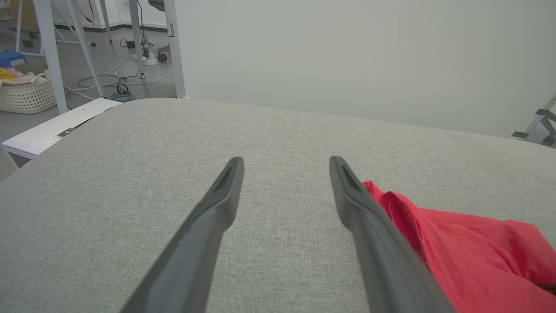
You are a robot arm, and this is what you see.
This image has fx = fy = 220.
When the surface at (x=223, y=257) and the surface at (x=150, y=33) are compared by camera distance, the farther is the surface at (x=150, y=33).
From the surface at (x=427, y=55) to the surface at (x=334, y=33) it is 264 mm.
Measured point to point, the surface at (x=286, y=102) and the surface at (x=223, y=257) are 569 mm apart.
The photo places the surface at (x=427, y=55) at a depth of 575 mm.
Of the surface at (x=467, y=152) and the surface at (x=334, y=33), the more remote from the camera is the surface at (x=334, y=33).
The actual distance between the surface at (x=150, y=33) and the surface at (x=449, y=234) is close to 3087 mm.
